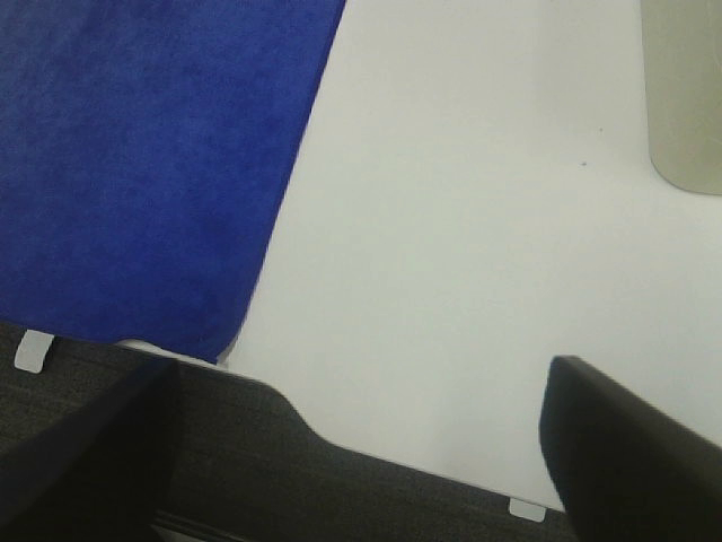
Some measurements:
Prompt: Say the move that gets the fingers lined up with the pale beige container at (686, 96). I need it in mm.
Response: 213 mm right, 35 mm up

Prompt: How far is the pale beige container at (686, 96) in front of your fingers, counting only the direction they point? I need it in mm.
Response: 268 mm

